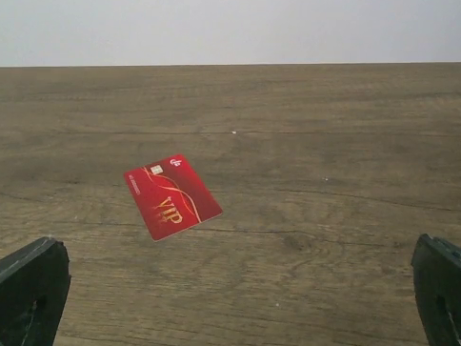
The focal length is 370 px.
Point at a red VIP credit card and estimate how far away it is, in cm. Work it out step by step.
Position in the image: (174, 202)
Edge pixels: (138, 208), (201, 181)
Apparent size = sqrt((201 - 138)^2 + (208 - 181)^2) = 69 px
Actual size: about 5.3 cm
Depth = focal length * actual size / apparent size = 370 * 5.3 / 69 = 28.4 cm
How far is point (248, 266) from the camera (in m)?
0.235
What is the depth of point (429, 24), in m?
0.461
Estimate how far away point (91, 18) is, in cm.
48.9
